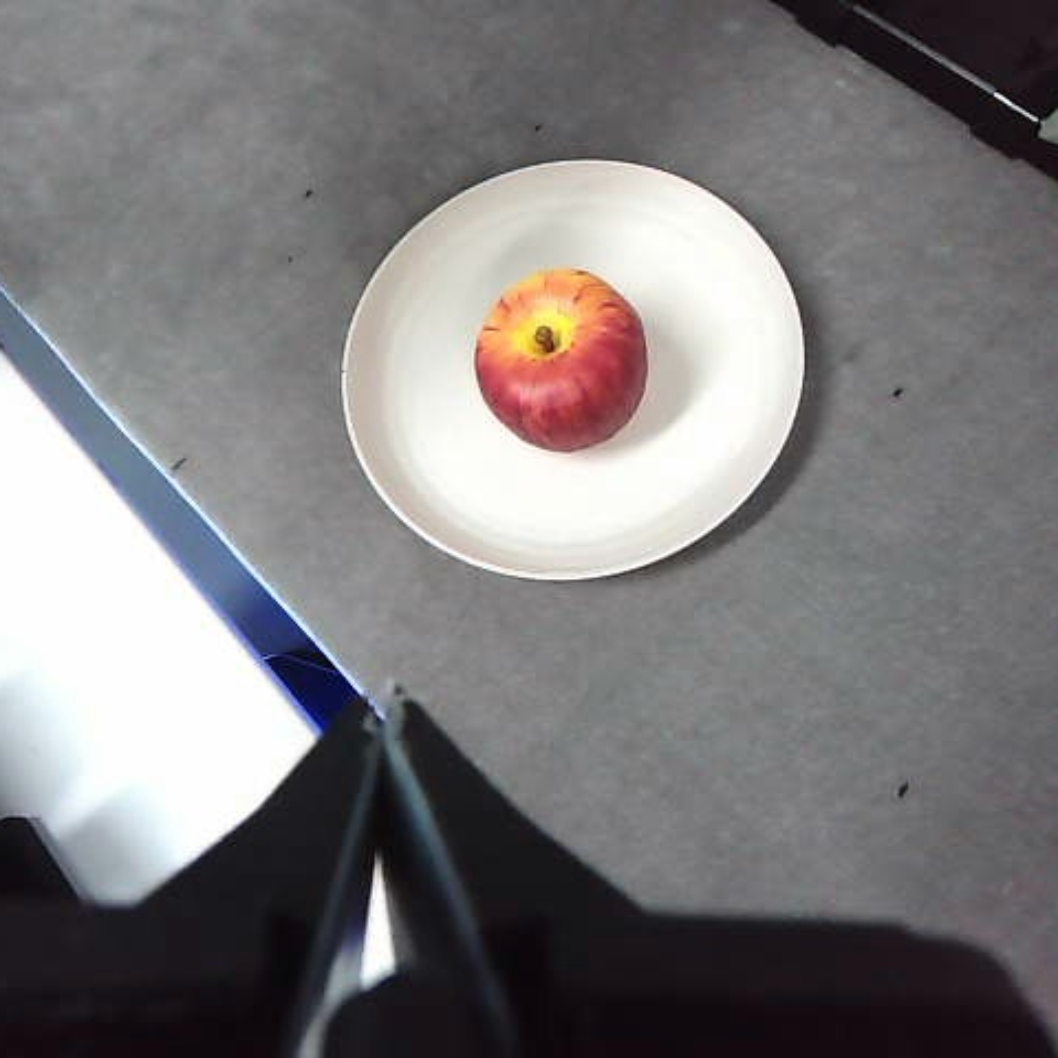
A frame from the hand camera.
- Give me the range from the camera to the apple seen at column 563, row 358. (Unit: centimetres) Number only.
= 39.4
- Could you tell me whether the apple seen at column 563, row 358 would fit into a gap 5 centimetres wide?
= no
